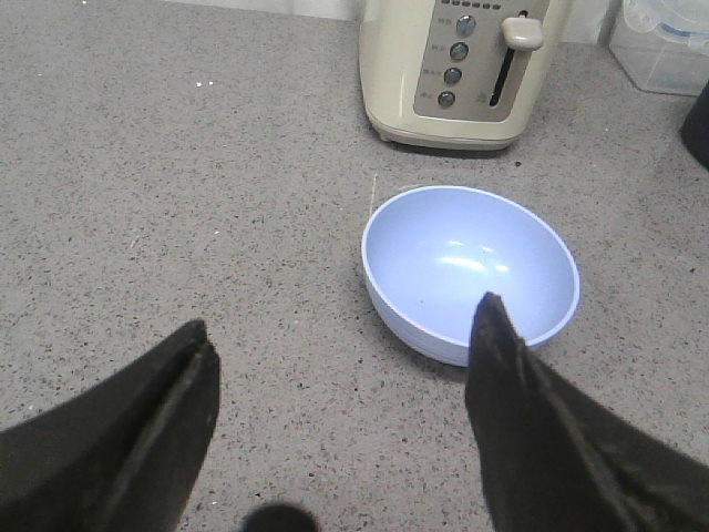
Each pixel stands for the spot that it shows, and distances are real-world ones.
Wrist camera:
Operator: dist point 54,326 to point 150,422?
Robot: 296 millimeters.
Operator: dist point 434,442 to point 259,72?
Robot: 419 millimeters.
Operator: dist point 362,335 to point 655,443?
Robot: 284 millimeters.
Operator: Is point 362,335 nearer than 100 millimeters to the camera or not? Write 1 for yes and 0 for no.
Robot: 0
